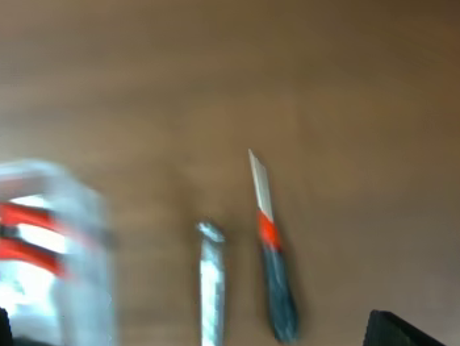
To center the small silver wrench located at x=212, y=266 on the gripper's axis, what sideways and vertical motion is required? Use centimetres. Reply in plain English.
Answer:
Aligning the claw with the small silver wrench located at x=212, y=266 in the gripper's frame takes 2.0 centimetres to the right and 14.5 centimetres down.
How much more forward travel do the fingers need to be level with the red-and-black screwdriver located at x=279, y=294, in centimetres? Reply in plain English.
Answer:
Ignoring sideways offset, the red-and-black screwdriver located at x=279, y=294 is ahead of the fingertips along the gripper's pointing direction by 19.8 centimetres.
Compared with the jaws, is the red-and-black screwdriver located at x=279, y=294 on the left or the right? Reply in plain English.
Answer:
The side of the gripper that the red-and-black screwdriver located at x=279, y=294 is on is the right.
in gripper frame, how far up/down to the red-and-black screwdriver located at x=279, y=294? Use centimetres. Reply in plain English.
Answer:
The up/down offset of the red-and-black screwdriver located at x=279, y=294 from the tool axis, in the gripper's frame, is 15.9 centimetres down.
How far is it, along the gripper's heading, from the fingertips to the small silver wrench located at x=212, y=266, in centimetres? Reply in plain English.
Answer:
The gripper's remaining advance to be level with the small silver wrench located at x=212, y=266 is 21.5 centimetres.
